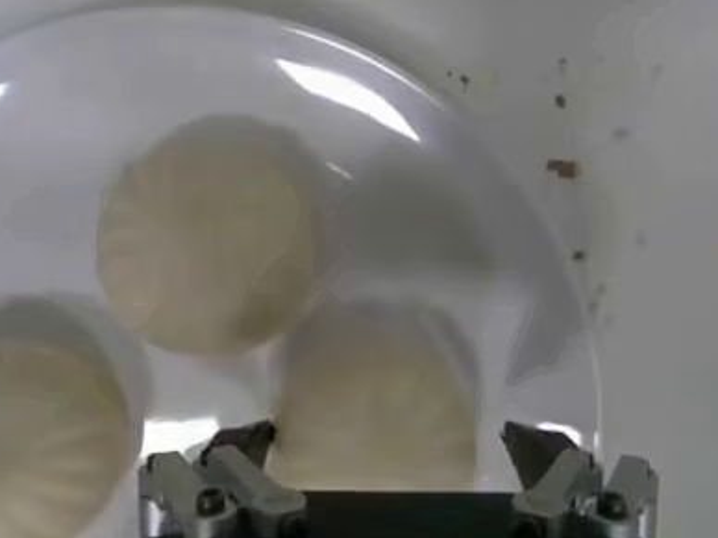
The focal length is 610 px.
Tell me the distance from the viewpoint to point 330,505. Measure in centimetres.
Roughly 15.7 centimetres.
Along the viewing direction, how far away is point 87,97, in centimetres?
Roughly 21.6 centimetres.
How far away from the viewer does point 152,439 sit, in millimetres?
Roughly 242 millimetres.
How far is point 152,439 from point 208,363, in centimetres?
Roughly 4.1 centimetres.
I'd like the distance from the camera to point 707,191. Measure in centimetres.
Roughly 26.6 centimetres.
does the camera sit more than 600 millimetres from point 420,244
No.
